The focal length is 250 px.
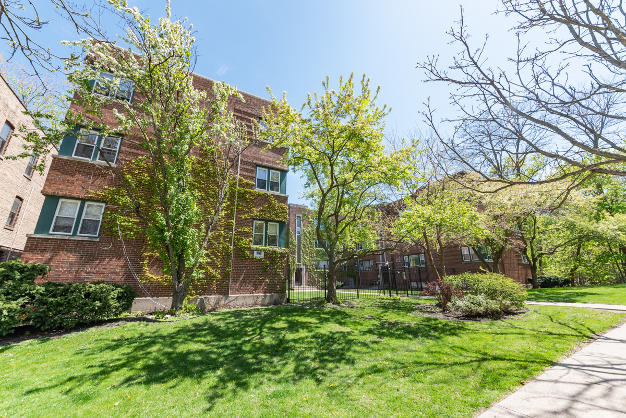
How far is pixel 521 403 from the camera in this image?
3.19 meters

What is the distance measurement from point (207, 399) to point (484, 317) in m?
9.02

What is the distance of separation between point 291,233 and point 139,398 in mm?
28117

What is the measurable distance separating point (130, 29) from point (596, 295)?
22746 mm

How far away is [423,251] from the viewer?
2653 cm

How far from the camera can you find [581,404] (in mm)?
3109

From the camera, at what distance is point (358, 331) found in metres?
7.06

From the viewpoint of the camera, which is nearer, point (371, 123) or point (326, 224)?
point (371, 123)

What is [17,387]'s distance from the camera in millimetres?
3803

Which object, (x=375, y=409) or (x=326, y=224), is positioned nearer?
(x=375, y=409)

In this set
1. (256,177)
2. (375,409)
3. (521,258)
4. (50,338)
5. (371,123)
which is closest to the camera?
(375,409)

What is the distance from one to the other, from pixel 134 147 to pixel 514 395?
14.9 meters

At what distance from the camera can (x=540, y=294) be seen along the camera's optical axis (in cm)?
1413

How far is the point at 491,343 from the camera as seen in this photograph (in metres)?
5.64

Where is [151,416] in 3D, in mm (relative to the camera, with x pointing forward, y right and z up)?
(3219, -2125, -2717)

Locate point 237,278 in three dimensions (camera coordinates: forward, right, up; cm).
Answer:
(1240, -384, -353)

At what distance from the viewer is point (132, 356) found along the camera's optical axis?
5121mm

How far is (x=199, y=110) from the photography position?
943cm

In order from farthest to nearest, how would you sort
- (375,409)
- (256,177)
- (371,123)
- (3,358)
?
(256,177) > (371,123) > (3,358) > (375,409)

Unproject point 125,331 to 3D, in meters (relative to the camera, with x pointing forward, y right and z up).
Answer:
(7.06, -5.38, -3.51)

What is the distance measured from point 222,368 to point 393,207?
15762 millimetres

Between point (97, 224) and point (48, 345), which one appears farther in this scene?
point (97, 224)

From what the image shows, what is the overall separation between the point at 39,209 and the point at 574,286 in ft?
139
